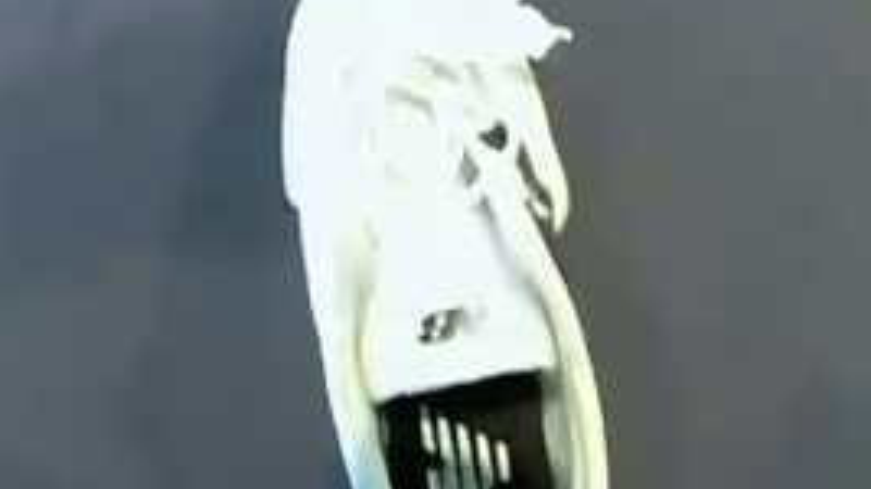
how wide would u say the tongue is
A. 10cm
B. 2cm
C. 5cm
C
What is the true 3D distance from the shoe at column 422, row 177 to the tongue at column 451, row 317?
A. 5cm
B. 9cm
A
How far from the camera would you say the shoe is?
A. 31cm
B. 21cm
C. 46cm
B
